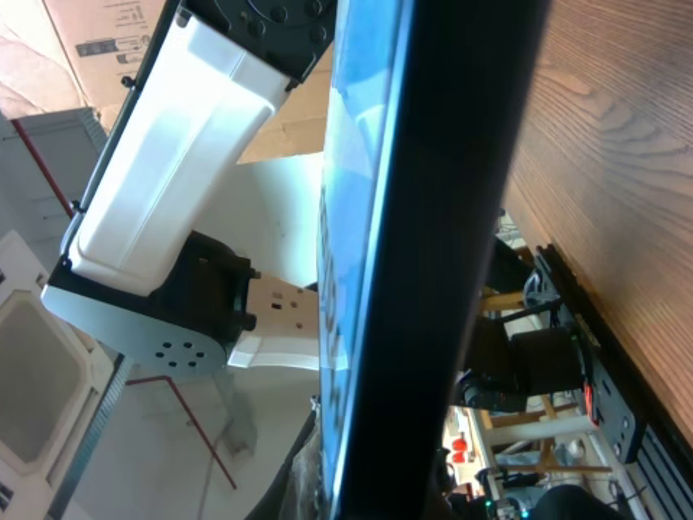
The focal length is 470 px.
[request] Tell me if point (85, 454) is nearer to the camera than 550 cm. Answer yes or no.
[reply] Yes
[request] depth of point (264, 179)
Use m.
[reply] Around 3.646 m.
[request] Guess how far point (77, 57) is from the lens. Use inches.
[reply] It's roughly 30.8 in from the lens.
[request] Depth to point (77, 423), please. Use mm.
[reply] I'd estimate 2251 mm.
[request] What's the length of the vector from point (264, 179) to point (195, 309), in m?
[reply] Roughly 3.431 m.
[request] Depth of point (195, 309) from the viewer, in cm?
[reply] Maybe 31.8 cm.
